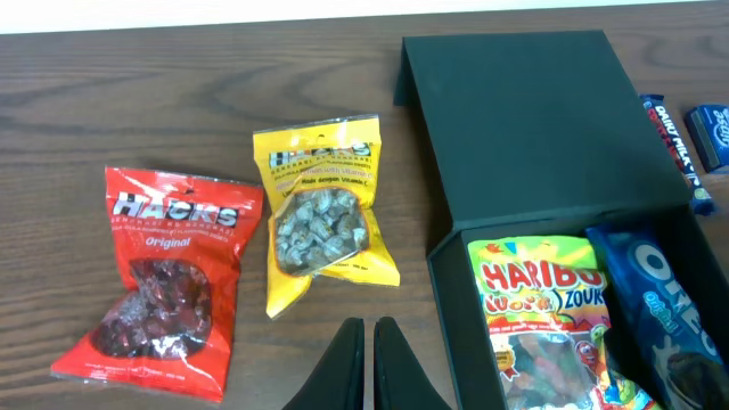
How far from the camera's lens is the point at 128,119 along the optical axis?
35.2cm

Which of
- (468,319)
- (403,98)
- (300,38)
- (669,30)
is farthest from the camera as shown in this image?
(669,30)

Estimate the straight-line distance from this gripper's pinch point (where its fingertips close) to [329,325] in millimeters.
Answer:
219

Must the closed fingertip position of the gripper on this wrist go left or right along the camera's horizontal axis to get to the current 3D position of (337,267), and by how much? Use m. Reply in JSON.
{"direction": "left", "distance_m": 0.021}

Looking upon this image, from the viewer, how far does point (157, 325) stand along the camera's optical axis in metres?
0.260

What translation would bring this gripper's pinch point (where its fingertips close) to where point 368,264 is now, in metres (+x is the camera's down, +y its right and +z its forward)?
(0.010, 0.002, 0.182)

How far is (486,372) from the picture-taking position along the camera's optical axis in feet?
0.789

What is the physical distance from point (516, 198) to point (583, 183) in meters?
0.059

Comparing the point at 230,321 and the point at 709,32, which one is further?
the point at 709,32

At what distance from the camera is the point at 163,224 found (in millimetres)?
274

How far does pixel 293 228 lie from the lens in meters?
0.294

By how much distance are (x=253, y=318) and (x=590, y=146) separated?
307 mm

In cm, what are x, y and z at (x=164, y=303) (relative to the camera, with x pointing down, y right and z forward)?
(7.0, -14.4, 26.1)

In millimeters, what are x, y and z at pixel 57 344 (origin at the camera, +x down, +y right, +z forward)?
(105, -234, 276)

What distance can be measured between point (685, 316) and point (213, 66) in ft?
1.541

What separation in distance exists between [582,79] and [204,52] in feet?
1.225

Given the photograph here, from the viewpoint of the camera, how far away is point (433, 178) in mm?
364

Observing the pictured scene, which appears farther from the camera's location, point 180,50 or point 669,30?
point 669,30

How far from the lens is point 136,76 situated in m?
0.370

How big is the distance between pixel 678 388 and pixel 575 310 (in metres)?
0.078

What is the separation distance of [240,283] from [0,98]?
0.964 feet

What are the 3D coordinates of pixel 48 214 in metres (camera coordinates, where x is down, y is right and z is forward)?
(0.008, -0.271, 0.311)

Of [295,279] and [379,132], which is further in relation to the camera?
[379,132]

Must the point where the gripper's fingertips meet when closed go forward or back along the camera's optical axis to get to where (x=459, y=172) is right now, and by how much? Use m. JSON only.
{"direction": "forward", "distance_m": 0.180}

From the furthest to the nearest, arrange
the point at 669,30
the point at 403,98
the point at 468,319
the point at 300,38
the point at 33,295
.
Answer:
the point at 669,30 → the point at 300,38 → the point at 403,98 → the point at 33,295 → the point at 468,319

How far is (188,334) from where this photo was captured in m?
0.264

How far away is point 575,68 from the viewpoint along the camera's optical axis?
33.1 cm
